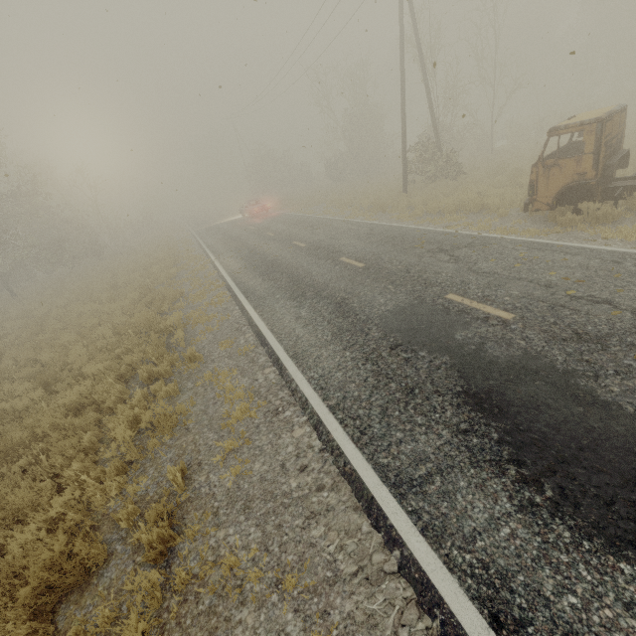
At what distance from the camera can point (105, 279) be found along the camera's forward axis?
2125 cm

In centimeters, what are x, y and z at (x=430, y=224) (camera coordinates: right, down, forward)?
(455, -379, 1283)

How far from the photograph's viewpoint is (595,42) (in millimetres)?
29297

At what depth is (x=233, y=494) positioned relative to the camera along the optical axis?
426 cm

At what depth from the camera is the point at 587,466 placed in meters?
3.14

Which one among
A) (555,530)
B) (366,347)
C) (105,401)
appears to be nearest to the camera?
(555,530)

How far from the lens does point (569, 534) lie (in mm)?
2740

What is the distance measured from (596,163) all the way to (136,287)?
716 inches

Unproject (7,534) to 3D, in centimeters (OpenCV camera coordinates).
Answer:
(-412, 287, 422)

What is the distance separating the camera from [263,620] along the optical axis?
298 cm

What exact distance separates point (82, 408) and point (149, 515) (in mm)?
4756

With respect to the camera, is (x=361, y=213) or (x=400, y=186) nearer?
(x=361, y=213)

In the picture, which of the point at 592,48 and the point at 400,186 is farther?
the point at 592,48

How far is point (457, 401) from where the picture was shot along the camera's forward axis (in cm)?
429

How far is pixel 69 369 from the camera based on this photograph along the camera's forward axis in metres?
9.68

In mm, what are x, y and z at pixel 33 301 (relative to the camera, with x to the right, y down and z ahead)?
(-19459, -1121, 21734)

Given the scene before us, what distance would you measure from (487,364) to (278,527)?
11.8 feet

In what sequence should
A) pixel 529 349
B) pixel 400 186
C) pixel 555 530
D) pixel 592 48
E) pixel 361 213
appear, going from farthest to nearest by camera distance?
pixel 592 48, pixel 400 186, pixel 361 213, pixel 529 349, pixel 555 530

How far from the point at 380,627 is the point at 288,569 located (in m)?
1.02

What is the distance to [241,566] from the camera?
3.44 meters

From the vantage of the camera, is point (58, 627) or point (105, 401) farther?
point (105, 401)

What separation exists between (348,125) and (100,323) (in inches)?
1145

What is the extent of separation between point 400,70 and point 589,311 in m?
16.9
